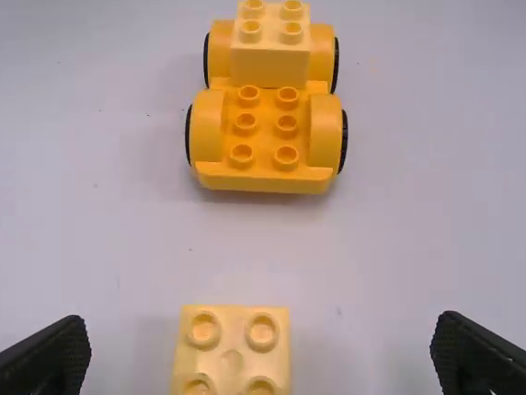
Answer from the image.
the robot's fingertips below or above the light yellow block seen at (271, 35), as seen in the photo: below
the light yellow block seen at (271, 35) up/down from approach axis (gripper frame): up by 7 cm
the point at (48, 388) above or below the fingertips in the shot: below
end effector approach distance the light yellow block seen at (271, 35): 9 cm
